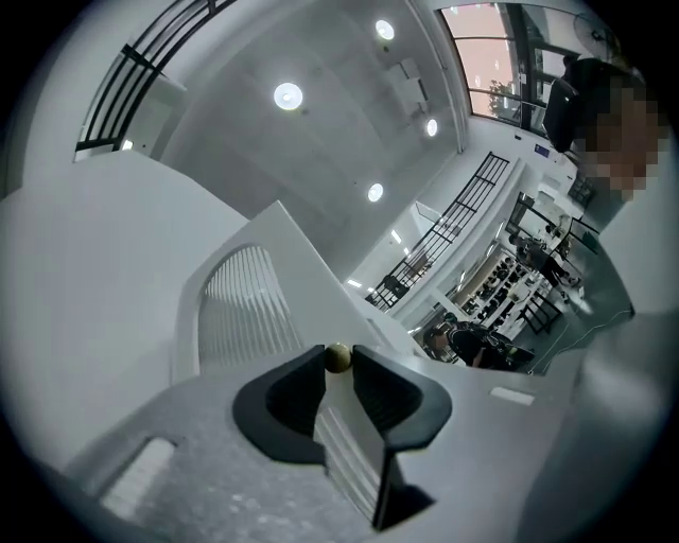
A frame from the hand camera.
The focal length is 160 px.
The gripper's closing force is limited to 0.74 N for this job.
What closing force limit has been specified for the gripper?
The specified closing force limit is 0.74 N.
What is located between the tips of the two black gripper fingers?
A small, round, yellowish object
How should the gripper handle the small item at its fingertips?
It should close gently and evenly on both sides so that the rounded surface does not slip.
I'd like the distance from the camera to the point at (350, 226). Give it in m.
5.76
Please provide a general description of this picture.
A fisheye view shows a gripper with black fingertips at a small round yellowish object, with white ribbed panels nearby and a bright, high-ceilinged room with people and work tables in the background.
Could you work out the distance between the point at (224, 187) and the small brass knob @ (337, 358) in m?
4.77
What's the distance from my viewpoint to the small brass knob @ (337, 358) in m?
0.10
